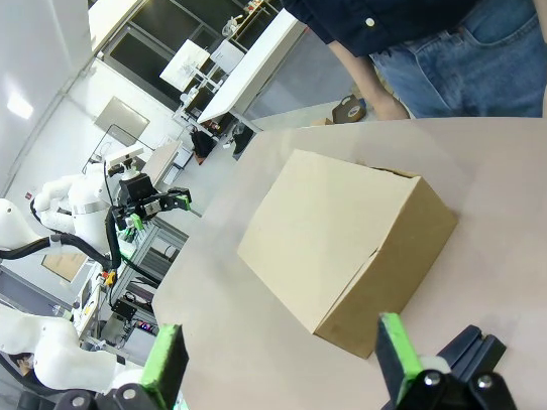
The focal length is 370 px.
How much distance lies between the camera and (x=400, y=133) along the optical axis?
53.6 cm

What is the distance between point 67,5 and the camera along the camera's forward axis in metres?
2.899

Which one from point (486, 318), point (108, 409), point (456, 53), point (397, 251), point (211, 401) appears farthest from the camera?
point (211, 401)

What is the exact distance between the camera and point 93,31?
15.863 feet

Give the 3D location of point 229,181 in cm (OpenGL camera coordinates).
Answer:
(-12.3, 6.6, -102.2)

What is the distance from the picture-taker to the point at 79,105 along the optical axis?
5087mm

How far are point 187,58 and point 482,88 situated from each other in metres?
4.495

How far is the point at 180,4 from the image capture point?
5.449 m

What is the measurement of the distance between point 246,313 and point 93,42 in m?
5.817

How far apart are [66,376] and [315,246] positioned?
62.7 cm

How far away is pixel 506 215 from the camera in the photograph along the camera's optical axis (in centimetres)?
31.9

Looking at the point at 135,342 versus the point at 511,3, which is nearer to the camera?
the point at 511,3

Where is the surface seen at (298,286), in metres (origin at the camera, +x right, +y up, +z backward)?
(0.027, -0.088, -0.384)

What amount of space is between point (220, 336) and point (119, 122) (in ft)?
18.320

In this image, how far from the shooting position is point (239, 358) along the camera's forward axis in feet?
1.758

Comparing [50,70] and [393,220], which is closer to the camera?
[393,220]

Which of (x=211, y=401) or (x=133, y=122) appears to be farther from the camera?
(x=133, y=122)

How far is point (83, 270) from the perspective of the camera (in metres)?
2.884

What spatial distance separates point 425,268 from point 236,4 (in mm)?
6604

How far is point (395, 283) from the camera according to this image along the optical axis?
0.348 metres

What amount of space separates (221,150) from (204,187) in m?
0.603

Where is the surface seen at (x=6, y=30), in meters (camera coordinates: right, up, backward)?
(-2.154, 1.465, -2.148)

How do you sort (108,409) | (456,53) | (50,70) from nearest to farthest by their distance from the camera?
(108,409) < (456,53) < (50,70)
